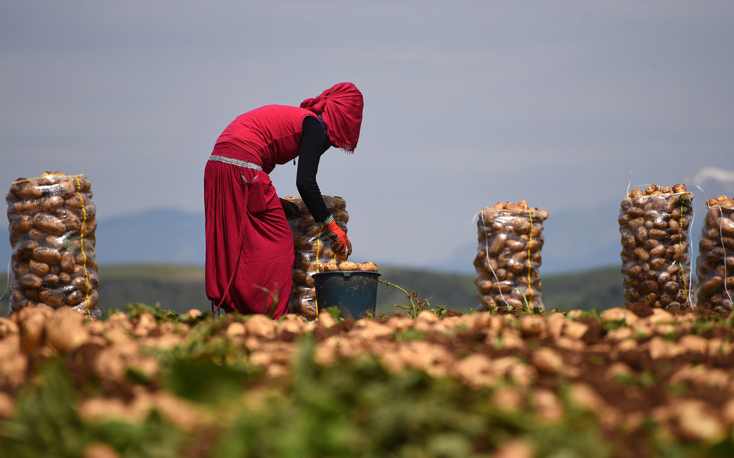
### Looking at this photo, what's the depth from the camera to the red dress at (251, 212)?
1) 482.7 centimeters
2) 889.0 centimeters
1

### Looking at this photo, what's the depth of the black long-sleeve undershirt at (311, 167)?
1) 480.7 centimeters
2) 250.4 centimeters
1

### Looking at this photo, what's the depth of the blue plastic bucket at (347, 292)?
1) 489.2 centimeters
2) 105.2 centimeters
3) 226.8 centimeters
1

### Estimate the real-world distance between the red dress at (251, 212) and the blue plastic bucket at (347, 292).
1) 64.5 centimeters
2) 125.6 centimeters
1

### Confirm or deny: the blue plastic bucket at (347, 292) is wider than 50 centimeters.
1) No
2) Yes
1

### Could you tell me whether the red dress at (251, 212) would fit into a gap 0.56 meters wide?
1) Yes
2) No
1

